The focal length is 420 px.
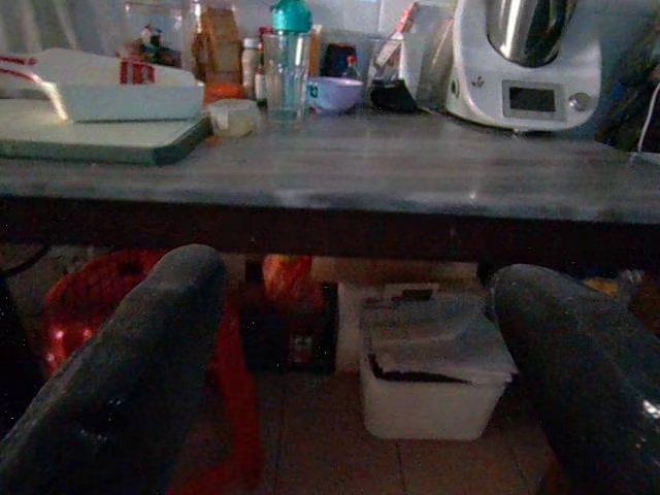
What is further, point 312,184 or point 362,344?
point 362,344

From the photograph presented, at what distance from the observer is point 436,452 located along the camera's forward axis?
963 millimetres

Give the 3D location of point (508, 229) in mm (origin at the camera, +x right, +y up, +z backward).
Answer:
(206, 21, -489)

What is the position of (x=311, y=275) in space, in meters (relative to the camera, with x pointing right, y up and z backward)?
(-0.054, -0.072, -1.052)

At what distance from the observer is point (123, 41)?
956 mm

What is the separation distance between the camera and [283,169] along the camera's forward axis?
19.78 inches

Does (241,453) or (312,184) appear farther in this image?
(241,453)

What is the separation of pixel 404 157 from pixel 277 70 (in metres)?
0.281

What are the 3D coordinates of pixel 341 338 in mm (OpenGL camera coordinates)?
(22, -239, -1091)

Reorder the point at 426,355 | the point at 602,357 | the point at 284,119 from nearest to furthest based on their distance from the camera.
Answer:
the point at 602,357 → the point at 284,119 → the point at 426,355

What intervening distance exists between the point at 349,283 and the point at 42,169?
2.332ft

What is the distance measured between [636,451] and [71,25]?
1.204 metres

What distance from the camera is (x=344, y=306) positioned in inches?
41.30

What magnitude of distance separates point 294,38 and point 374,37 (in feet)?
1.227

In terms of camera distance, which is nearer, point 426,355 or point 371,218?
point 371,218

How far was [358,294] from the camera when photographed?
3.404ft

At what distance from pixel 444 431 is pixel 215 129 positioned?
0.818 metres

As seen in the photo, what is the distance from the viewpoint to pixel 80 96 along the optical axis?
550 mm

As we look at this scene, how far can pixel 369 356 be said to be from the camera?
89.3 centimetres

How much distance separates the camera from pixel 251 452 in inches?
32.38

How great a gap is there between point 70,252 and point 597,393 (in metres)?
1.148

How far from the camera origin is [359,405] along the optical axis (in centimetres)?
106.6

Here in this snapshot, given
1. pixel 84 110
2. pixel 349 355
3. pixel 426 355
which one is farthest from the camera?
pixel 349 355
